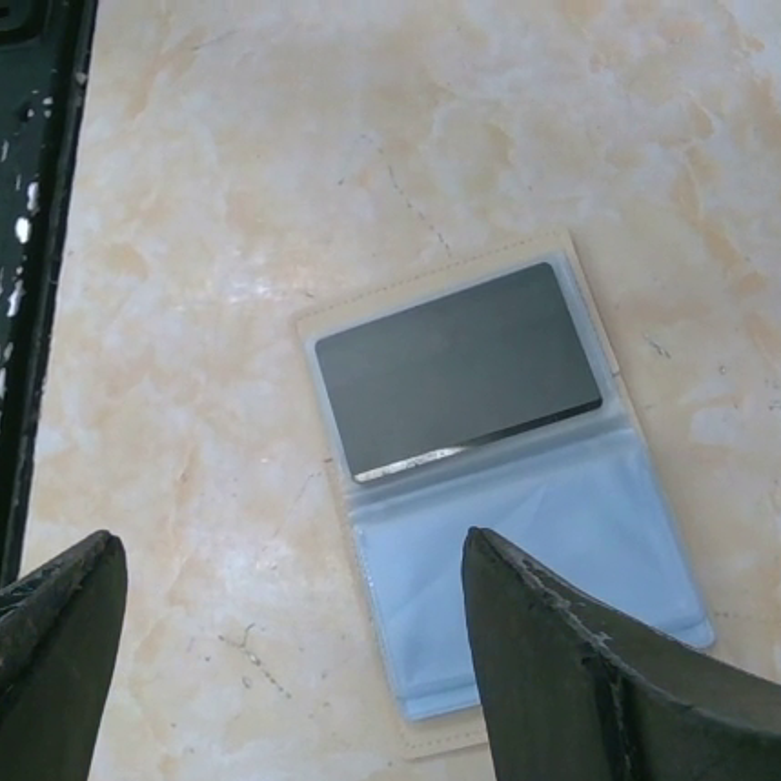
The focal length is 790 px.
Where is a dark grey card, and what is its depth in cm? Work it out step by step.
Pixel: (459, 372)
Edge pixels: (334, 413), (575, 333)
Size in pixels = sqrt((575 - 334)^2 + (413 - 333)^2) = 254 px
True size: about 8.5 cm
Distance from the camera = focal length * true size / size in pixels = 790 * 8.5 / 254 = 26.4 cm
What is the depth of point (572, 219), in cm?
28.0
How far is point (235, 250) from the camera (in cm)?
31.0
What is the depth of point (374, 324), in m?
0.28
